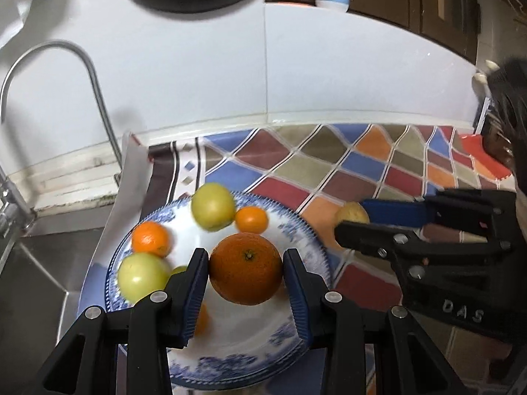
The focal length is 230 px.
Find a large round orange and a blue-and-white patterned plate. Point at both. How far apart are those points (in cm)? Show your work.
Large round orange: at (246, 268), depth ≈ 11.1 cm
Blue-and-white patterned plate: at (248, 359), depth ≈ 13.9 cm
Offset in the image plane ≈ 8.6 cm
Depth offset = 13.9 - 11.1 = 2.8 cm
Straight-line distance = √(offset in the image plane² + depth offset²) = √(8.6² + 2.8²) = 9.0 cm
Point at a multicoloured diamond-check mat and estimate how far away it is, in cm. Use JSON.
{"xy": [377, 163], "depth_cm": 34.6}
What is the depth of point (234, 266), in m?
0.11
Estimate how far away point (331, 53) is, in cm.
30.4
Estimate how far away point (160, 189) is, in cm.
31.6
